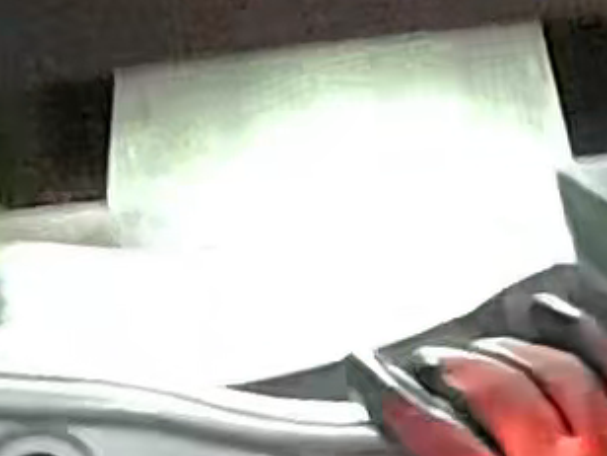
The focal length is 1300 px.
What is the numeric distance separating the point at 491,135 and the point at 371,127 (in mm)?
121

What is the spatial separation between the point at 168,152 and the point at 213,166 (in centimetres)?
6.0

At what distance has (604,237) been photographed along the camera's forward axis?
0.570m

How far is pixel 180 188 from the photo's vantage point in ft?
4.036

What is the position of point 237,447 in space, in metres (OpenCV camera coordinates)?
(-0.023, 0.076, 0.458)

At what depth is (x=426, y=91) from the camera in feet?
4.289

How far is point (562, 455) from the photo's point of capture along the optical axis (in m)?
0.403

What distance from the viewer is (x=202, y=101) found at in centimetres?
135.2

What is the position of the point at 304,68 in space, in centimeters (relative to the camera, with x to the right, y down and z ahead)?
(0.2, -16.9, 137.7)

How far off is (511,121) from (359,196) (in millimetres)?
188

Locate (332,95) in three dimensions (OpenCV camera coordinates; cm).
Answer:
(3.0, -13.5, 132.9)

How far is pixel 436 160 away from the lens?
3.997ft

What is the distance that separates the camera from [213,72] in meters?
1.383

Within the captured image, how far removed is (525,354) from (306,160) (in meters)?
0.822

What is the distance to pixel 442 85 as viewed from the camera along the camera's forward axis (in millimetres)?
1309

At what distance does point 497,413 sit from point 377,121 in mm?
887

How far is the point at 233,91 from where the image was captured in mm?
1361
